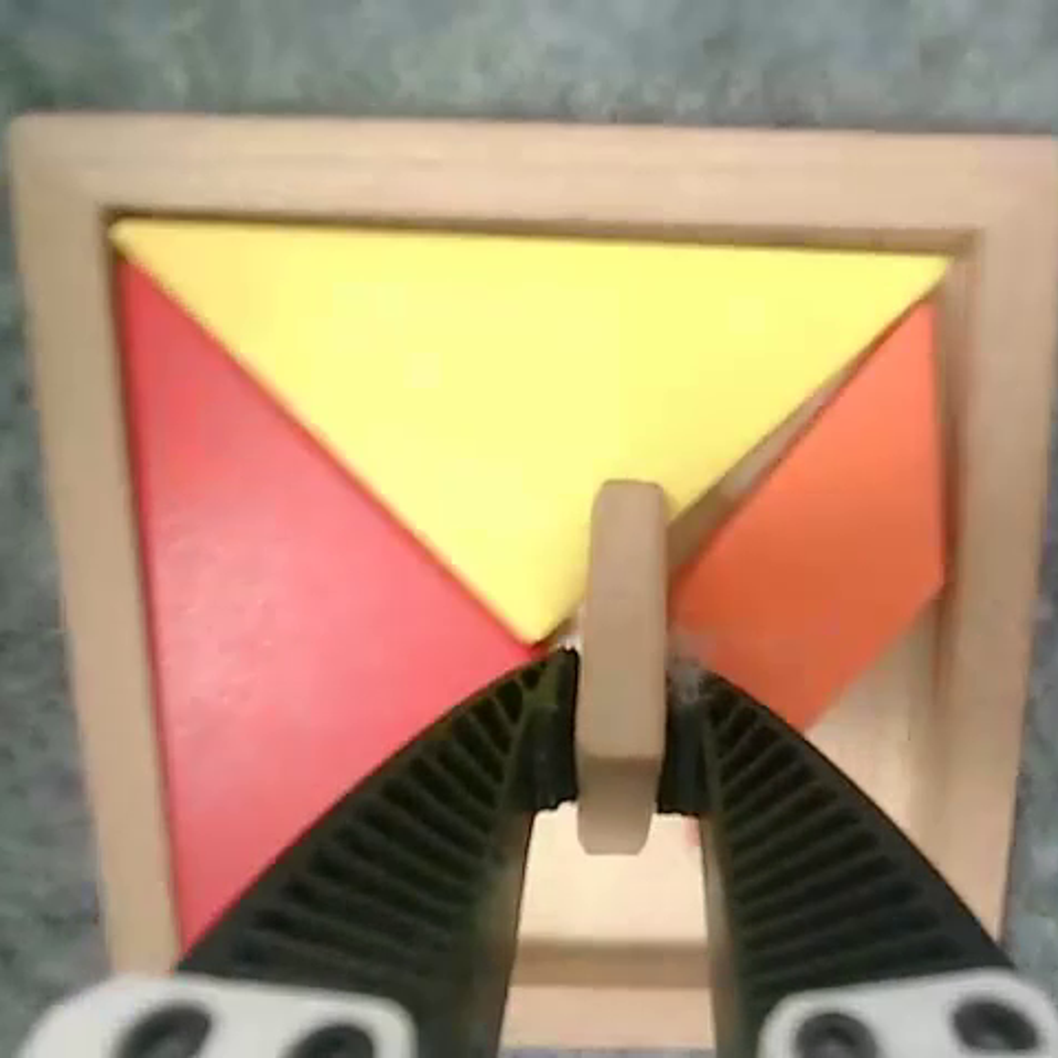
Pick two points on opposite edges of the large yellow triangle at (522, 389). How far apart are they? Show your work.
Actual size ≈ 5.1 cm
Endpoints: (512, 630), (529, 236)
Size in the image = sqrt((529 - 512)^2 + (630 - 236)^2) = 394 px
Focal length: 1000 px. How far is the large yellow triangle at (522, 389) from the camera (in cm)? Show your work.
Depth = focal length * actual size / size in the image = 1000 * 5.1 / 394 = 12.9 cm
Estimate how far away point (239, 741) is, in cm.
14.1
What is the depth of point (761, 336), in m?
0.12
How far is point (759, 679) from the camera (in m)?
0.13
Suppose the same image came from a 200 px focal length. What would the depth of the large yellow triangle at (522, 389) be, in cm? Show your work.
Depth = focal length * actual size / size in the image = 200 * 5.1 / 394 = 2.6 cm
